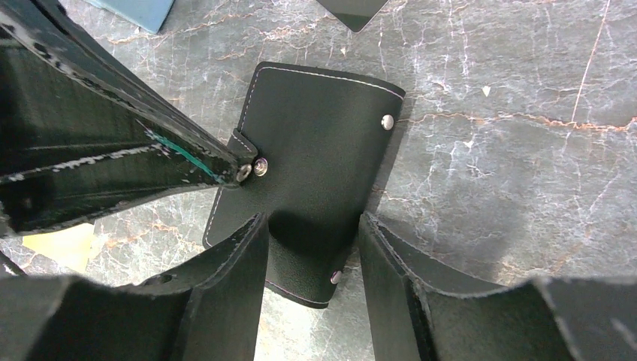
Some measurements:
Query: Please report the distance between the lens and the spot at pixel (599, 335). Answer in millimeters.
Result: 30 mm
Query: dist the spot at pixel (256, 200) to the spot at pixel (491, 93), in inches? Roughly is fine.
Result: 5 in
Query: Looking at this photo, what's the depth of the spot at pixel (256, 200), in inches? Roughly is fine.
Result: 6 in
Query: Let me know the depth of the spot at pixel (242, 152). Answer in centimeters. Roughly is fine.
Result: 16 cm
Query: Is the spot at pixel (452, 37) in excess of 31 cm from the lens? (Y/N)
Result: N
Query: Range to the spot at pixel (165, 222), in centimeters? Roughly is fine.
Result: 21 cm
